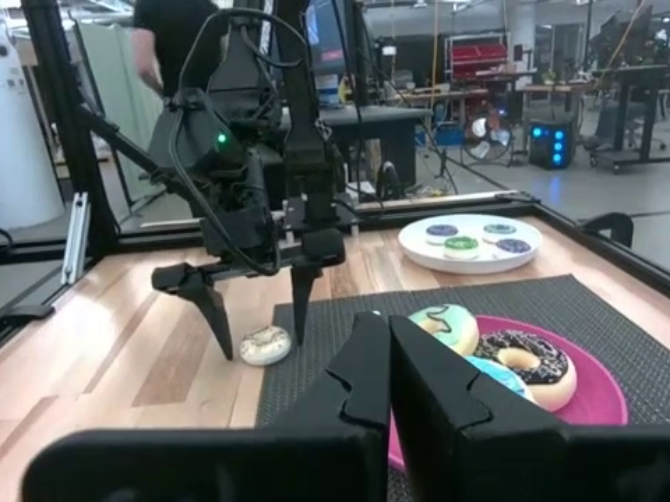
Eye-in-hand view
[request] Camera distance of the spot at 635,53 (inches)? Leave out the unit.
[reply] 134.5
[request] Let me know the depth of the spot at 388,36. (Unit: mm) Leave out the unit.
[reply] 3341
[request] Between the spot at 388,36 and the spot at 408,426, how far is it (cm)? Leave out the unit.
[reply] 365.2
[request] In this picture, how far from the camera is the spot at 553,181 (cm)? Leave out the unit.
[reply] 354.8
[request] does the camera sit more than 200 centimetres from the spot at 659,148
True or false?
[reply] true
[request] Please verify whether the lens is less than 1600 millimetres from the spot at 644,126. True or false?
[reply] false
